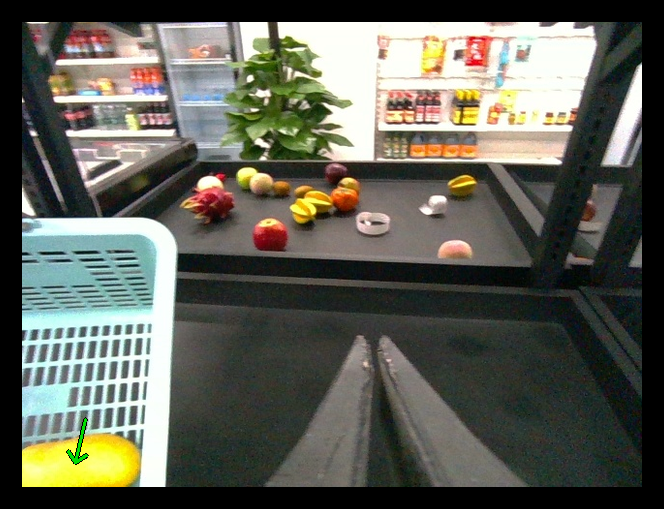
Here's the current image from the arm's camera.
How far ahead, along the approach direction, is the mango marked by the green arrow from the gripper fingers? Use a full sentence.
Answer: Ignoring sideways offset, the mango marked by the green arrow is ahead of the fingertips along the gripper's pointing direction by 15.6 cm.
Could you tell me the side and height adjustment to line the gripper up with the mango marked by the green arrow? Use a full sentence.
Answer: The sideways and vertical offset from the gripper's axis to the mango marked by the green arrow is 27.0 cm left and 30.4 cm down.
